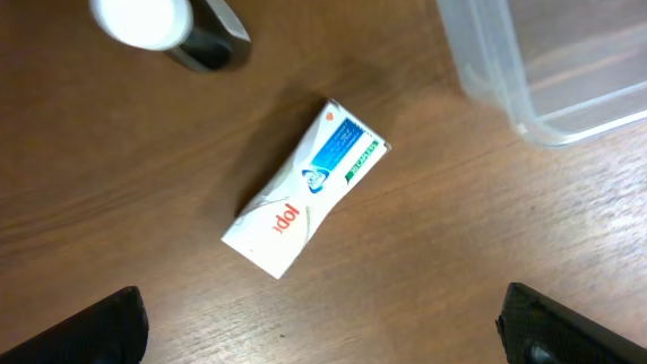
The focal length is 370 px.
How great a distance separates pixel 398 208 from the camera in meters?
0.275

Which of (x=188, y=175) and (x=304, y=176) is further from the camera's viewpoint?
(x=188, y=175)

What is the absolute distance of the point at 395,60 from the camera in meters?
0.245

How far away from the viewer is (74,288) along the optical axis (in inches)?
12.08

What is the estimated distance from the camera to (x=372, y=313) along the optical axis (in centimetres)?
30.2

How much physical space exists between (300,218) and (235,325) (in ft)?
0.430

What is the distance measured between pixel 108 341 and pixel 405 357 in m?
0.286

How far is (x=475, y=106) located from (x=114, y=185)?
0.271 metres

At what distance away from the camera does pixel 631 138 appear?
25.4 cm

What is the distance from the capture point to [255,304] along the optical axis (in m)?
0.304

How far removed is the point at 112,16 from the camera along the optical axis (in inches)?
5.46

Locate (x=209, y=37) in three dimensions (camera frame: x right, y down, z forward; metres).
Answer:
(-0.056, -0.071, 0.180)

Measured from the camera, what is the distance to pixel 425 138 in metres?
0.260

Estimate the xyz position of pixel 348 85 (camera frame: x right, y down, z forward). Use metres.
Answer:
(0.018, -0.067, 0.251)

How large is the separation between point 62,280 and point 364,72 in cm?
29.5

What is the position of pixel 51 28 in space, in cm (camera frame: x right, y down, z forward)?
(-18.6, -10.5, 24.8)

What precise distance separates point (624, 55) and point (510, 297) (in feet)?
0.791

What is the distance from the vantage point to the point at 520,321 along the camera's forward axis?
0.282 feet

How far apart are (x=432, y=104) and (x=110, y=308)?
226 millimetres

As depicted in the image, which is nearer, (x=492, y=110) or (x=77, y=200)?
(x=492, y=110)

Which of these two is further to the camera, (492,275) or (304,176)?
(492,275)

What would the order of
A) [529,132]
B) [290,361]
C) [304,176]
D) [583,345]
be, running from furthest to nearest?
[290,361]
[304,176]
[529,132]
[583,345]

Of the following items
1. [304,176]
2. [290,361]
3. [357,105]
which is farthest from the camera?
[290,361]
